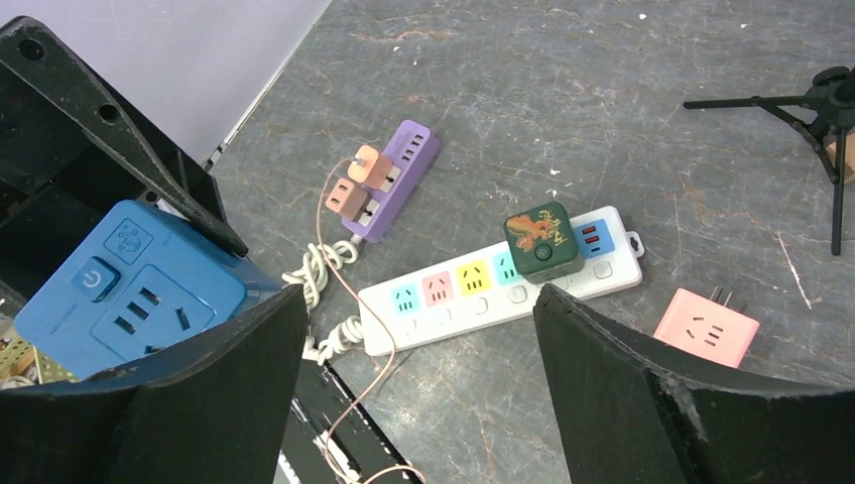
A lid slides in horizontally and hides the dark green cube plug only after hiding the pink adapter. From which side of the image does it enter: left or right?
right
With zero at the image's left edge, would a horizontal ruler reading at the blue cube socket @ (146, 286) exceed one at the white power strip?
no
Suppose this picture is shown in an ordinary, unmirrored preview. Does the blue cube socket appear on the right or left side of the dark green cube plug?
left
Seen by the camera, which item is not farther right, the white power strip or the pink adapter?
the white power strip
